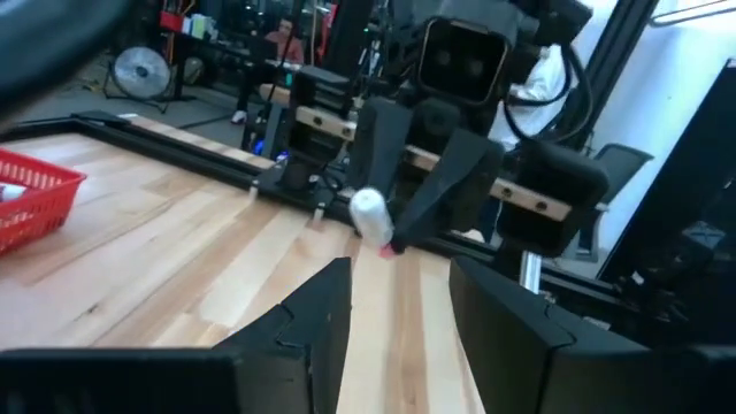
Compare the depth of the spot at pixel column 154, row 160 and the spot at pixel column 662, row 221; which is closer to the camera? The spot at pixel column 154, row 160.
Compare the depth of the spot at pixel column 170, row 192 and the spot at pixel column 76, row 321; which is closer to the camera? The spot at pixel column 76, row 321.
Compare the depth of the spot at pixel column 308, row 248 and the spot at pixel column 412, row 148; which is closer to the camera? The spot at pixel column 412, row 148.
